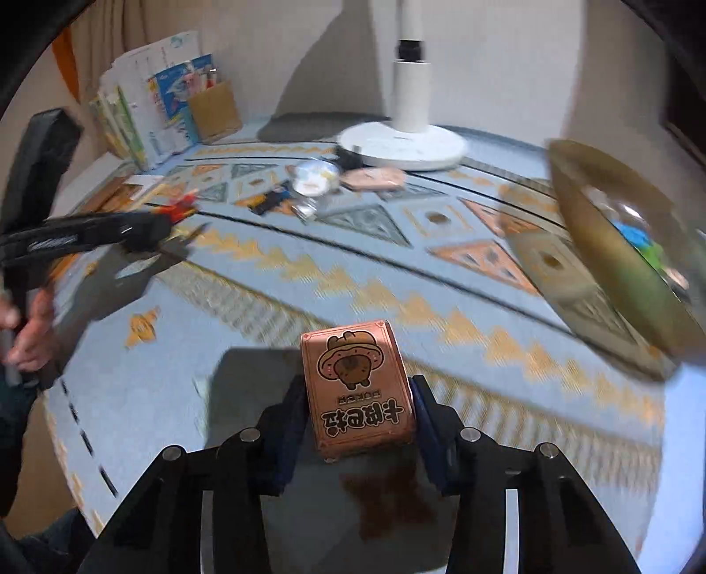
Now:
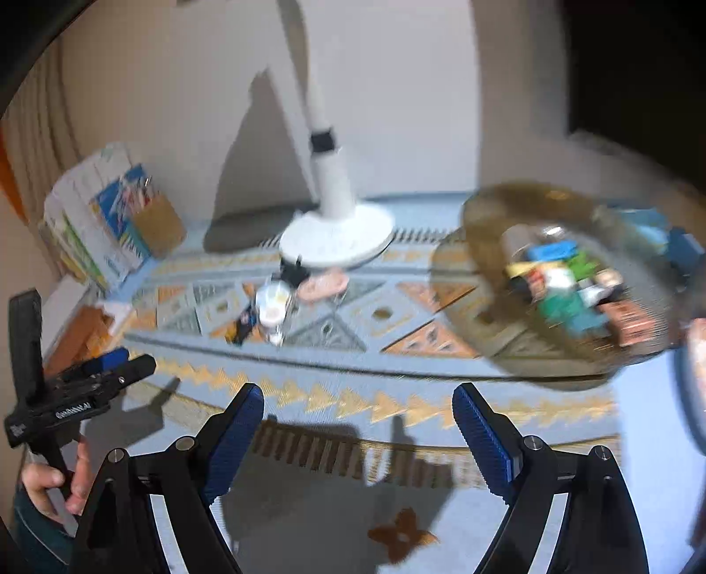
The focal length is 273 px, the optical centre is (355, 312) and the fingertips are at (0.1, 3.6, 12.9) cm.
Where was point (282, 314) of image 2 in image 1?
[322, 188]
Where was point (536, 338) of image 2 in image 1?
[603, 306]
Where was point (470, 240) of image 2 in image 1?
[550, 181]
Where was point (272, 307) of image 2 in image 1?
[313, 181]
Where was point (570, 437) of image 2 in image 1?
[620, 431]
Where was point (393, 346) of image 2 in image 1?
[443, 252]
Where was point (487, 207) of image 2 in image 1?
[572, 159]
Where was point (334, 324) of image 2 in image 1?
[380, 214]
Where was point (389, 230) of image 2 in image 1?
[461, 151]
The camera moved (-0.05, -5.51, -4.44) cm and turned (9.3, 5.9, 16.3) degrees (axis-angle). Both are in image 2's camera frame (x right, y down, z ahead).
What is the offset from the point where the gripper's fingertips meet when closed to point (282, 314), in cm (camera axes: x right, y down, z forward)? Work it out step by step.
In image 1: (322, 188)
Lens distortion: too large to triangulate
Estimated depth ~ 26.1 cm
Right of the camera ~ -7.2 cm
Down from the camera ~ 0.2 cm
Offset = (right, down, depth) - fingertips = (-7.2, 0.2, 26.1) - (0.1, 3.6, 12.9) = (-7.3, -3.4, 13.2) cm
If I closed now, would that point be between the fingertips? no
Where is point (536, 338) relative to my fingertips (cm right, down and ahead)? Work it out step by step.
In image 1: (603, 306)
Lens distortion: too large to triangulate
Estimated depth ~ 21.0 cm
Right of the camera ~ 16.6 cm
Down from the camera ~ 2.4 cm
Offset = (right, down, depth) - fingertips = (16.6, 2.4, 21.0) - (0.1, 3.6, 12.9) = (16.5, -1.2, 8.1) cm
If I closed now, would that point be between the fingertips? no
